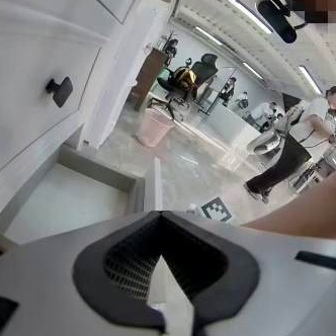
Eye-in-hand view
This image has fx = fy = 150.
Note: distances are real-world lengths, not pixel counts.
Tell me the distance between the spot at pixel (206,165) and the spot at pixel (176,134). 1.8 feet
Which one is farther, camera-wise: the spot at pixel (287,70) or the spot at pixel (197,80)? the spot at pixel (287,70)
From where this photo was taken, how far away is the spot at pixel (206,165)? 5.7 feet
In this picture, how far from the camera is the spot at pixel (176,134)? 6.4 feet
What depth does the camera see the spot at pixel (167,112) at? 7.8 feet
